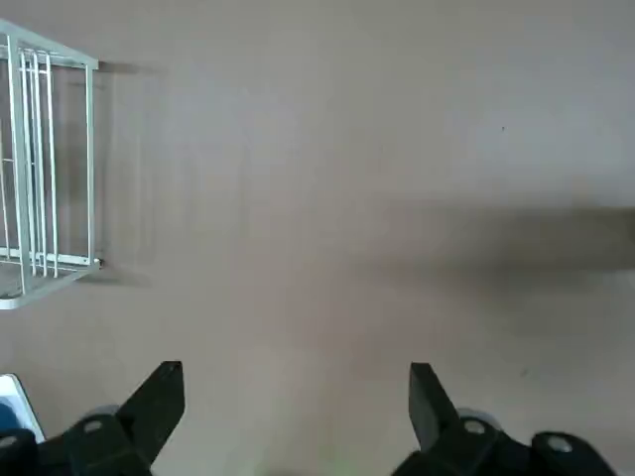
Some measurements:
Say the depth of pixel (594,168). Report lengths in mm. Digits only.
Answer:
564
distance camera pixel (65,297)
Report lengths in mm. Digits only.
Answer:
635
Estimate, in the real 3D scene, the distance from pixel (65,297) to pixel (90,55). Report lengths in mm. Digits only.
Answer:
383
